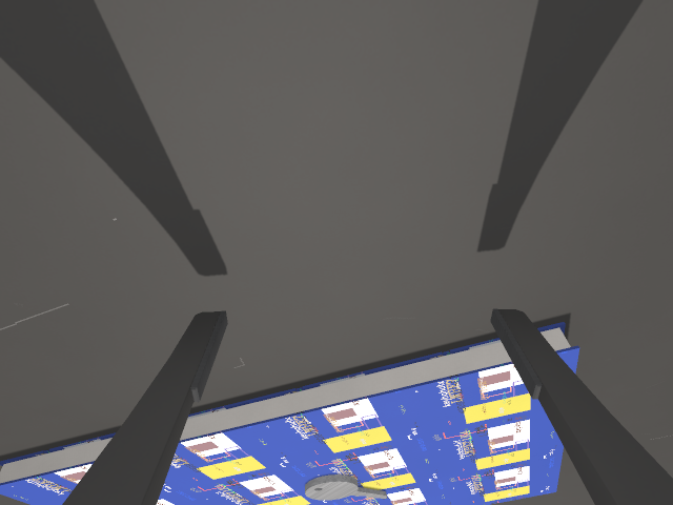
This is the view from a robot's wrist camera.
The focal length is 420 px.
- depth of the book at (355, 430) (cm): 17.5
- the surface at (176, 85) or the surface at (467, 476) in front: surface at (176, 85)
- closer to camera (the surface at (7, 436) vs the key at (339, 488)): surface at (7, 436)
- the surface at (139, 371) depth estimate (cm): 15.2
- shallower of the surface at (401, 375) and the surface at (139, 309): surface at (139, 309)
